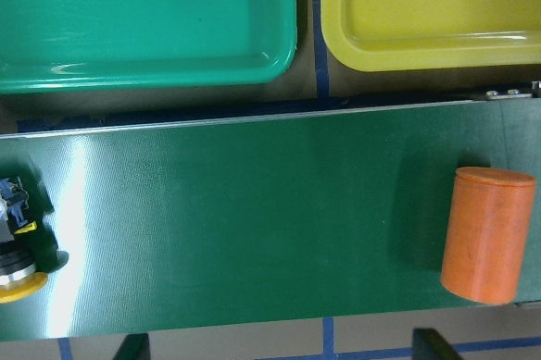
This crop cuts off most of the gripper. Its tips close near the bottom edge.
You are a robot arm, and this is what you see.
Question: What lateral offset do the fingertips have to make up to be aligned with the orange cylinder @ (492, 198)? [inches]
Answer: right by 5.6 in

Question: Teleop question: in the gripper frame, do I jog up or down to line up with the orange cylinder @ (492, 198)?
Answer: up

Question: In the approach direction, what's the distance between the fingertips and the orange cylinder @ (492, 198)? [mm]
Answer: about 111 mm

